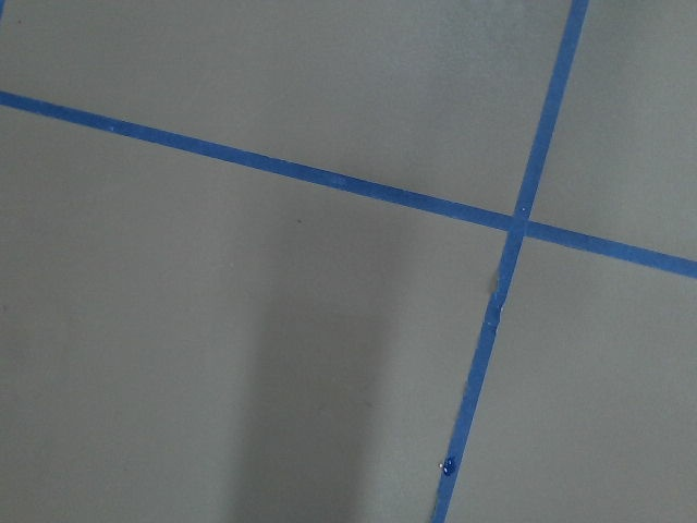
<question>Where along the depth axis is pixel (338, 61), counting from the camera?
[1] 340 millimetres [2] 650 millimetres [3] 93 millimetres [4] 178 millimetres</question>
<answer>1</answer>
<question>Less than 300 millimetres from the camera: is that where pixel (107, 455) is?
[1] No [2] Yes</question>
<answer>1</answer>
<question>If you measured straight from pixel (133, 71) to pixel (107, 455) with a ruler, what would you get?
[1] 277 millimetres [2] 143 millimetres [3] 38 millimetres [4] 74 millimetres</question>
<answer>1</answer>
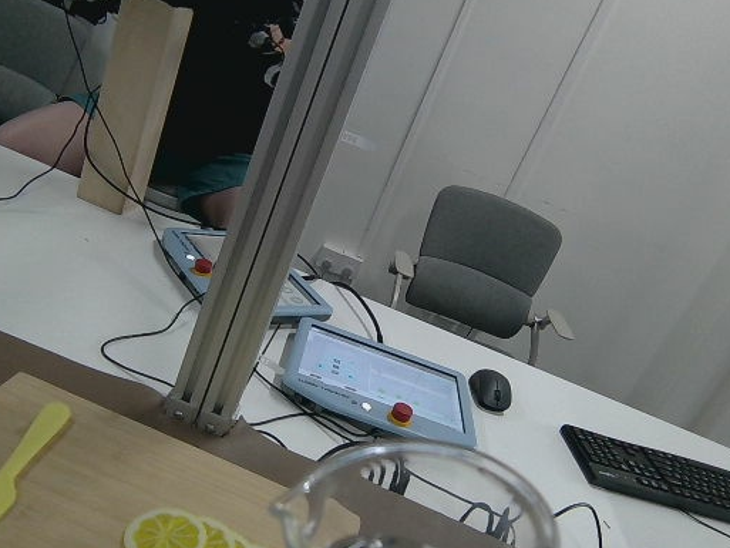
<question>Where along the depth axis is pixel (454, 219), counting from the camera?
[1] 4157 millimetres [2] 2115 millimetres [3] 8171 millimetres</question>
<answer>2</answer>
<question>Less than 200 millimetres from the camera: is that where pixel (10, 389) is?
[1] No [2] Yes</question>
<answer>1</answer>
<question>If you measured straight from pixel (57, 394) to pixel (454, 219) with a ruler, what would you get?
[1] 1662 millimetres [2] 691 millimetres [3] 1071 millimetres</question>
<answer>1</answer>
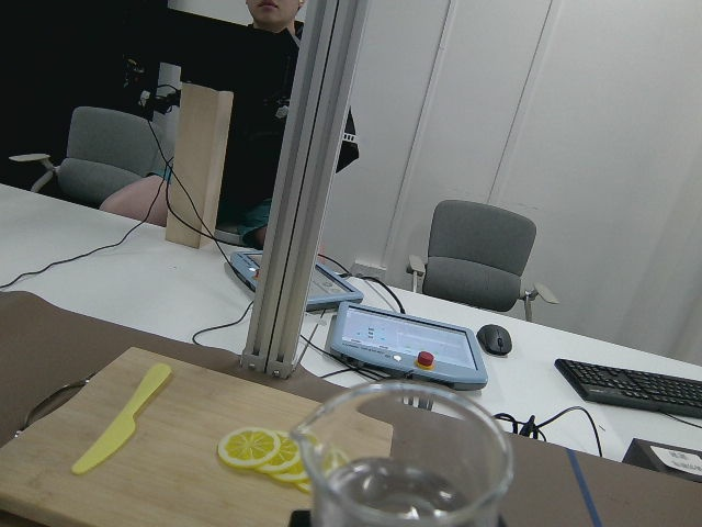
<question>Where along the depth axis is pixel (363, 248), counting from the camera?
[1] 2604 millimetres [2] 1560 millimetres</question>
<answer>1</answer>
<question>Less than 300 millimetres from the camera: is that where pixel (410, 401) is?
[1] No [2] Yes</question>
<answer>2</answer>
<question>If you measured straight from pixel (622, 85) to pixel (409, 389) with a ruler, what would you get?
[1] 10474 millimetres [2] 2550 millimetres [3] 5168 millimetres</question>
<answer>2</answer>
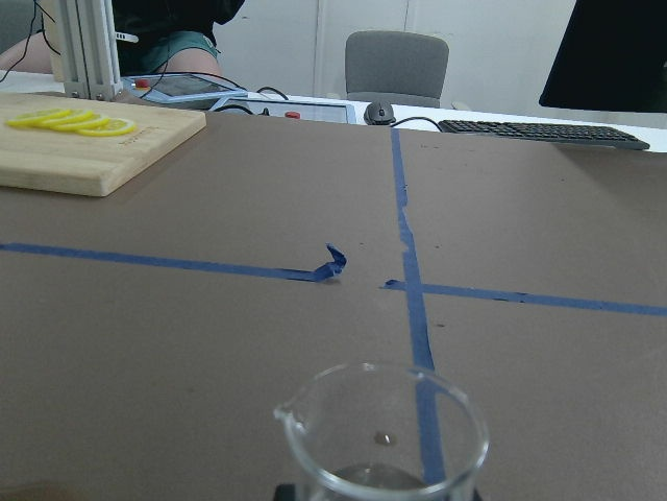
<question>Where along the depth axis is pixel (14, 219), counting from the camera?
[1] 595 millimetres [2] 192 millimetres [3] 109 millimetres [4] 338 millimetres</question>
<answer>4</answer>
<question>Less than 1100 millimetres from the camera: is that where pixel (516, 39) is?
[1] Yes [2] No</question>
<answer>2</answer>
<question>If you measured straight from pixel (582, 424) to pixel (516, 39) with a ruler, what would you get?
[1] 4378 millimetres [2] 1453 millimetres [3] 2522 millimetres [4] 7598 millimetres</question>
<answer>3</answer>
